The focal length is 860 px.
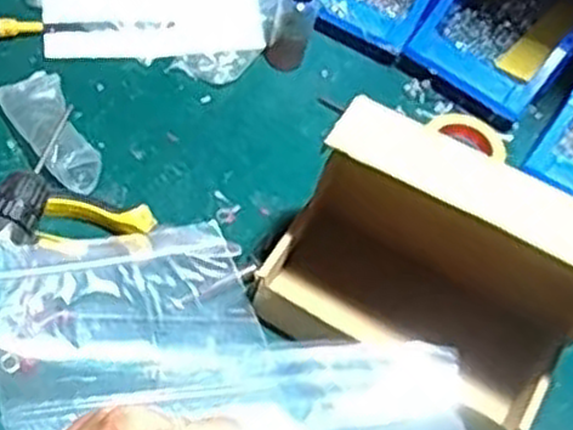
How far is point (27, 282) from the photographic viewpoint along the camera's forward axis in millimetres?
587

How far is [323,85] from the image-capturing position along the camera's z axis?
823 millimetres

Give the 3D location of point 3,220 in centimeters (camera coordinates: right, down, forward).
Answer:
(-20.5, 0.4, 59.6)

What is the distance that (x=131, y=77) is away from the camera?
2.586 ft

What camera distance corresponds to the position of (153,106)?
30.47 inches

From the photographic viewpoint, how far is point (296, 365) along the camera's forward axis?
0.616 meters

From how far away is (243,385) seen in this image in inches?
23.98

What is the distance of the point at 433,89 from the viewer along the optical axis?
0.844m

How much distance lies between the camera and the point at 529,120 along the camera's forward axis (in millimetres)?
811

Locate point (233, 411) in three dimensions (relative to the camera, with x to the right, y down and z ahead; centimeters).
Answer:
(-3.9, 13.5, 60.1)

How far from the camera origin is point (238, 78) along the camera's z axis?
0.803 meters

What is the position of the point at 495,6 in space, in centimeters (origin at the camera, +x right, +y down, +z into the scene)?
(18.8, -19.6, 86.6)
